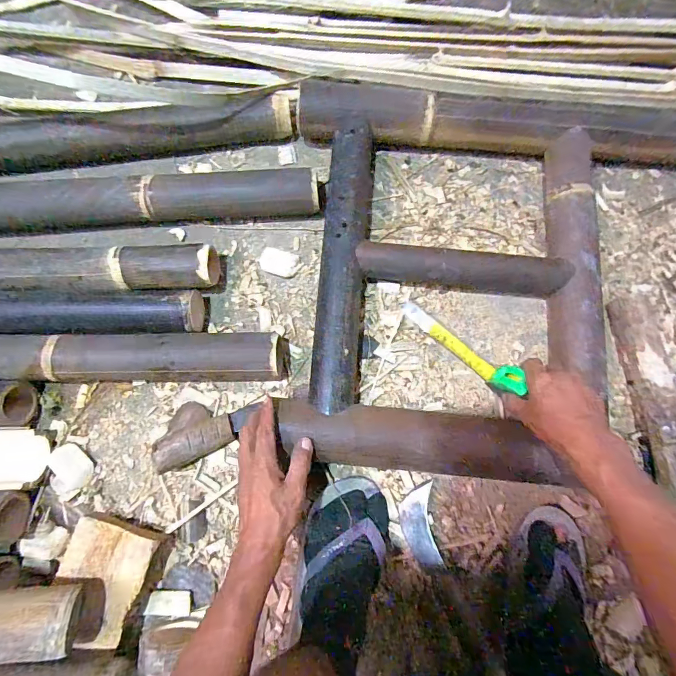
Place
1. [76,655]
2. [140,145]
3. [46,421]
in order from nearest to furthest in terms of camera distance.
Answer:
[76,655], [46,421], [140,145]

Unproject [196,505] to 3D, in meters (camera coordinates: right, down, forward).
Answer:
(-0.202, 0.239, 0.553)

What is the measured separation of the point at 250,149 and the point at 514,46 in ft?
1.600

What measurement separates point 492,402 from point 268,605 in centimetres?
42.5

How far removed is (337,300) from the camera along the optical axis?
542mm

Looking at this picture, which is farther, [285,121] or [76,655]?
[285,121]

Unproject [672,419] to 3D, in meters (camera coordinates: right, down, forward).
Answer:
(0.430, 0.105, 0.505)

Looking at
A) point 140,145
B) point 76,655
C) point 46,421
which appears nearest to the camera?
point 76,655

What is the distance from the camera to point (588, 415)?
16.11 inches

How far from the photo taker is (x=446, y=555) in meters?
0.535

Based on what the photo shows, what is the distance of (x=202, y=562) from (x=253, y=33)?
2.836 ft

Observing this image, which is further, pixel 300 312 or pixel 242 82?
pixel 242 82

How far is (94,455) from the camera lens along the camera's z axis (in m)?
0.572

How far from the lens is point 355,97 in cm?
57.5

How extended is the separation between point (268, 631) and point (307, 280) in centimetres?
49.9

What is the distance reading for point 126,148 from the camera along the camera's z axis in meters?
0.661

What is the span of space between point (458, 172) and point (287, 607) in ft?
2.338

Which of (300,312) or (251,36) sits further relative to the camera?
(251,36)

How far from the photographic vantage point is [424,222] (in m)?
0.640

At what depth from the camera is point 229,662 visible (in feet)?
1.133

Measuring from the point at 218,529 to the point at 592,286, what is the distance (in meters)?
0.624

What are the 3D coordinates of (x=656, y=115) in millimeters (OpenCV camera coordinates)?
(467, -326, 579)

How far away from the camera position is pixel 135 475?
564 mm
